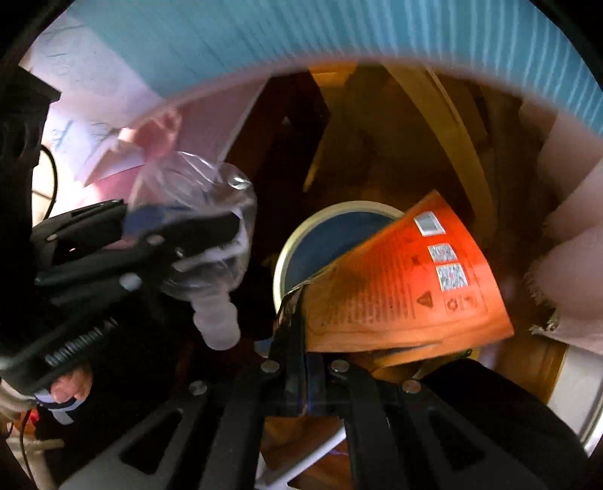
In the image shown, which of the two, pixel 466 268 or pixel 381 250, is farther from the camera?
pixel 381 250

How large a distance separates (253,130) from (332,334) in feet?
1.729

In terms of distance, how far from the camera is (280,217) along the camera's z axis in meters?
0.647

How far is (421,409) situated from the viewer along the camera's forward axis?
0.052 metres

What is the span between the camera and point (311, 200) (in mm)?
626

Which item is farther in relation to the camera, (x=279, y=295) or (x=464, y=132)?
(x=279, y=295)

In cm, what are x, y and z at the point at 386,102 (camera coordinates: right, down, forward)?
(28.4, -53.4, 61.9)

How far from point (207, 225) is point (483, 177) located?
0.323 meters

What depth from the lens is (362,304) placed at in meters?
0.099

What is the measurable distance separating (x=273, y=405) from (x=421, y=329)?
0.062 m

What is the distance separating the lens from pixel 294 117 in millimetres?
674

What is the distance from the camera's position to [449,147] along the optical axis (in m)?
0.206

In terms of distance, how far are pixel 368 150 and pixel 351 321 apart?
638 mm

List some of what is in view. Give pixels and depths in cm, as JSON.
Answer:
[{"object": "orange printed packet", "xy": [407, 287], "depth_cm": 9.6}]

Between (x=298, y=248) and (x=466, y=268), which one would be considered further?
(x=298, y=248)

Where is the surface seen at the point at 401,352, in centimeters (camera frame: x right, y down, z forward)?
(3.9, 3.7, 8.1)

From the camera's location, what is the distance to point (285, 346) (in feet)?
0.308

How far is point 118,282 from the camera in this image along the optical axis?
61 millimetres
